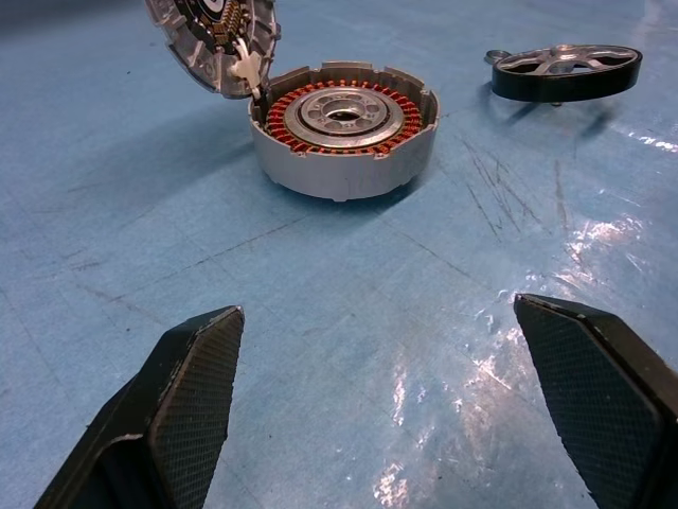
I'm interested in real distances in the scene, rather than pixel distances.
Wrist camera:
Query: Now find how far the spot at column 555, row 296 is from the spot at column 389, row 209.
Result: About 7.9cm
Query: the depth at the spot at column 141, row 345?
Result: About 14.9cm
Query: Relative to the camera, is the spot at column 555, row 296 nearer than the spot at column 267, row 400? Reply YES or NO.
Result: NO
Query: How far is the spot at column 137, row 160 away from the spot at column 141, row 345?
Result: About 11.5cm
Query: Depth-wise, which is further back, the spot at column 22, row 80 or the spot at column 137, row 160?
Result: The spot at column 22, row 80
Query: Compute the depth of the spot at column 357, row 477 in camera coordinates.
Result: About 12.2cm
